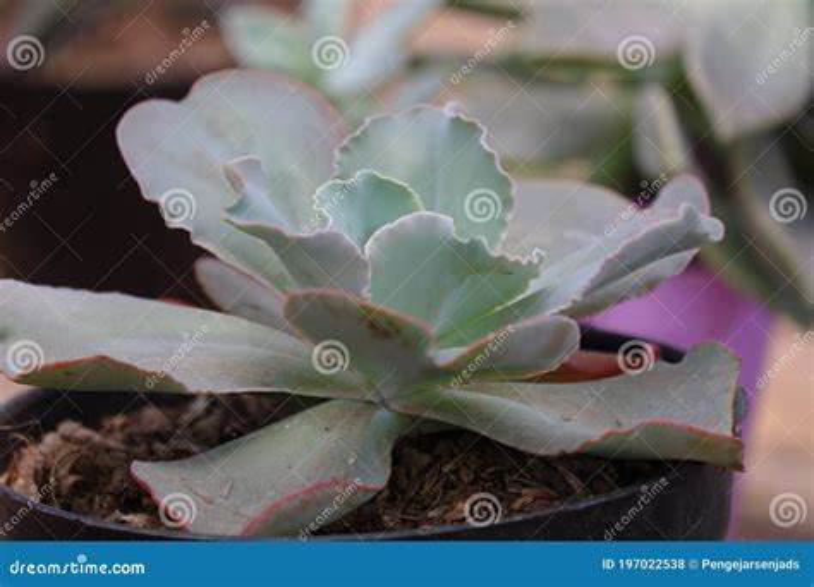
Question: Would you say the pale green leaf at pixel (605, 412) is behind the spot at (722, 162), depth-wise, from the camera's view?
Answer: no

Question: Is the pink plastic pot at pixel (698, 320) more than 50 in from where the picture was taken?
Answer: no

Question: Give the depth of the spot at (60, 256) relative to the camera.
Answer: The depth is 84 cm.

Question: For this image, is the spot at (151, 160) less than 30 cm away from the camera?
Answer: no

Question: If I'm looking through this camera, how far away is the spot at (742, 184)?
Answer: Its depth is about 72 cm.

